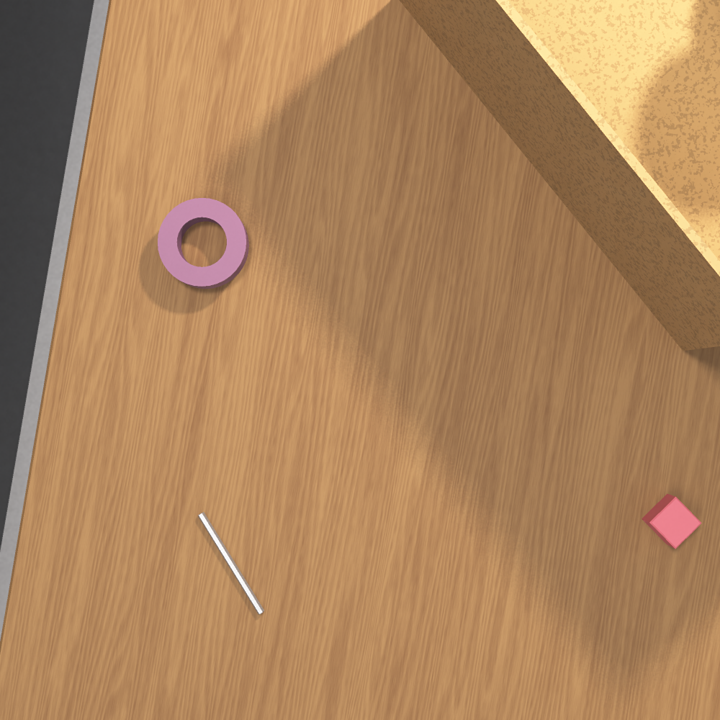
Measure the straight-line distance from the surface at <590, 322> to the cube near <671, 520>.
Options: 19.4 centimetres | 13.7 centimetres
13.7 centimetres
Judge whether the surface at <719, 72> lies more than 40 centimetres away from the camera.
Options: No | Yes
Yes
What depth would a depth sensor at the camera report for the cube near <671, 520>?
Options: 76.3 centimetres | 53.8 centimetres
76.3 centimetres
Quick one: depth of the surface at <669, 47>?
Options: 79.2 centimetres | 50.6 centimetres | 32.4 centimetres
79.2 centimetres
Guess how far the surface at <682, 91> is from the lens.
Options: 45.0 centimetres | 139.2 centimetres | 79.1 centimetres | 25.6 centimetres
79.1 centimetres
Can you estimate how far the surface at <682, 91> is from the surface at <142, 292>?
Options: 59.3 centimetres | 146.9 centimetres | 37.7 centimetres | 93.4 centimetres
37.7 centimetres
How far from the camera would you say the surface at <419, 43> is?
Options: 79.5 centimetres | 117.0 centimetres
79.5 centimetres
Please compute the straight-line distance between the surface at <526, 128> and the surface at <669, 47>.
Options: 6.9 centimetres | 23.6 centimetres | 12.8 centimetres
12.8 centimetres
